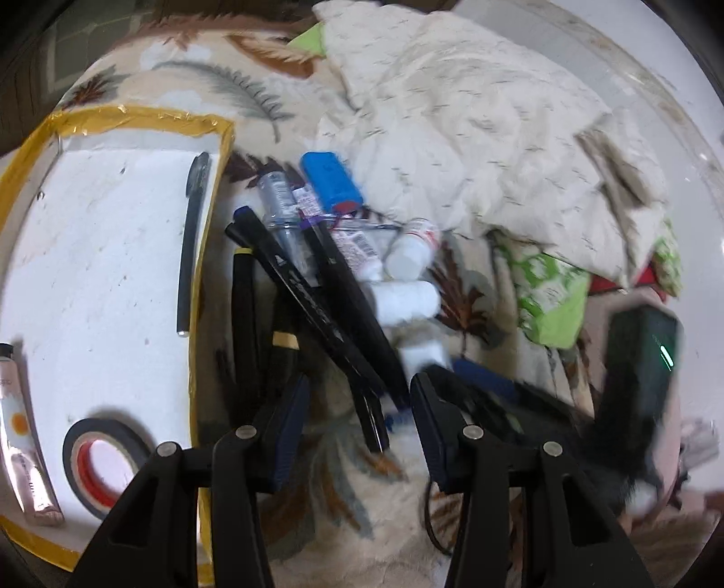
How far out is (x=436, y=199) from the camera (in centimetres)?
24.8

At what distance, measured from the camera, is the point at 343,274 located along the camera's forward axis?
17.2 cm

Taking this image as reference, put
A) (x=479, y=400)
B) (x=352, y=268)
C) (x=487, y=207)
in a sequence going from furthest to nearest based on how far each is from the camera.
(x=487, y=207), (x=352, y=268), (x=479, y=400)

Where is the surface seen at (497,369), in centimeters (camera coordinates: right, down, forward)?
(13.6, 6.3, 24.8)

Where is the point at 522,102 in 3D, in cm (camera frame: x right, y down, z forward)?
(19.2, -24.0, 22.1)

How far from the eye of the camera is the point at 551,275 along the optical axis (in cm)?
26.4

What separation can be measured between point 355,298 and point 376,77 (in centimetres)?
34.7

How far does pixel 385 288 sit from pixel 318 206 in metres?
0.09

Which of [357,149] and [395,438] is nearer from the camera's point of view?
[395,438]

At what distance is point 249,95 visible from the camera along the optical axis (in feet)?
0.74

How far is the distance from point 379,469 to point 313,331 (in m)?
0.10

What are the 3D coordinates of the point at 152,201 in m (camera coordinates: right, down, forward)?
(-0.147, -0.075, 0.148)

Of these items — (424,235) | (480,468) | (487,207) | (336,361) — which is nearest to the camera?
(480,468)

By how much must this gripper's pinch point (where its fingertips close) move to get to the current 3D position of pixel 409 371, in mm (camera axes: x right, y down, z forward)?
(32, 7, 42)

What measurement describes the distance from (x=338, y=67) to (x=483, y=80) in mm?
208

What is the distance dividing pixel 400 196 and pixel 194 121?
0.613ft

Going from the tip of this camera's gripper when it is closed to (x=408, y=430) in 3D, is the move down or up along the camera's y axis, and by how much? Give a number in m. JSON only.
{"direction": "down", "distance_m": 0.056}

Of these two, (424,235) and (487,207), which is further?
(487,207)

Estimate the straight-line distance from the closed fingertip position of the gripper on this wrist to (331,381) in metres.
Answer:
0.05

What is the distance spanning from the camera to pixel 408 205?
244 mm

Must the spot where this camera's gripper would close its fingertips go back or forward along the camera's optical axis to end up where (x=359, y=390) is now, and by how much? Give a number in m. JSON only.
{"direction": "forward", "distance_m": 0.041}

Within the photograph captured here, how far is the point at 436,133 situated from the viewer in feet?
0.78

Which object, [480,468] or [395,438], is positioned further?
[395,438]

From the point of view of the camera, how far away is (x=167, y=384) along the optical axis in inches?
4.86

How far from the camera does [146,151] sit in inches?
5.94

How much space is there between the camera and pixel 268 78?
0.818 ft

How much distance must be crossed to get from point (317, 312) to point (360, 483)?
117 mm
